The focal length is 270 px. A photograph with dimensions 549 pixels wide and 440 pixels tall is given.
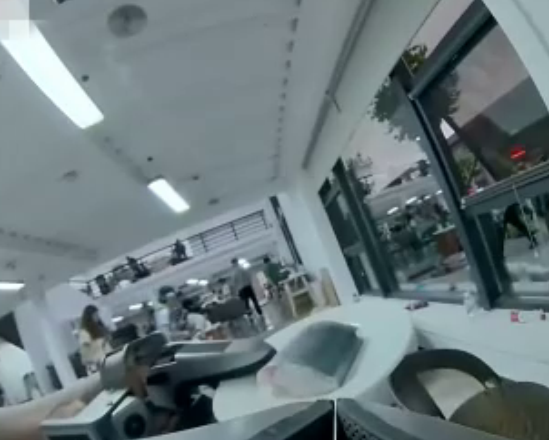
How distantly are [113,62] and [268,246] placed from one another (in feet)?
11.04

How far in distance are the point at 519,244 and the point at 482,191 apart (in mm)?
382

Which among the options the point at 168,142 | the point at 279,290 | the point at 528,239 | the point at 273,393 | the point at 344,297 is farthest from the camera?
the point at 279,290

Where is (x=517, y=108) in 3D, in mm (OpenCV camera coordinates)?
(1050, -563, 929)

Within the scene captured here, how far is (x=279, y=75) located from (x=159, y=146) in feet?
4.79

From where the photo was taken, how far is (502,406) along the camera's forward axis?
56.3 cm

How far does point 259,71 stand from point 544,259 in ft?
8.61

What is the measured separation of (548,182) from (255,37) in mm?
2181

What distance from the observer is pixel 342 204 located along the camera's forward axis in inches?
129.98

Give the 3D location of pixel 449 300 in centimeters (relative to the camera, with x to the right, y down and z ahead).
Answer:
(133.3, 59.7, 176.3)

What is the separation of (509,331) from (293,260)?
3.71 m

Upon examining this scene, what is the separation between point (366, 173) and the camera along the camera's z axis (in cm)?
255.7

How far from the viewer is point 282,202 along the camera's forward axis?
4.70m

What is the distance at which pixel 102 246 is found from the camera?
4.36 m

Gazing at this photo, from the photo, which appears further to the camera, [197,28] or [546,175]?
[197,28]

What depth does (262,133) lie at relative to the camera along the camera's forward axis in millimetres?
3575

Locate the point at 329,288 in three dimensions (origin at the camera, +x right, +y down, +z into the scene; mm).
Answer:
(835, 1039, 4056)

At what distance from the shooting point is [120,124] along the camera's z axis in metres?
2.45

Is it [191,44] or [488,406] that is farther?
[191,44]

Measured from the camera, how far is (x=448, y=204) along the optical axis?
4.829 ft

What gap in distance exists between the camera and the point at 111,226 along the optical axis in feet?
13.25

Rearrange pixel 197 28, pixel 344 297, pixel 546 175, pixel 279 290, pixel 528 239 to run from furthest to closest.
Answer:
pixel 279 290 > pixel 344 297 > pixel 197 28 > pixel 528 239 > pixel 546 175

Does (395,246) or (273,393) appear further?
(395,246)
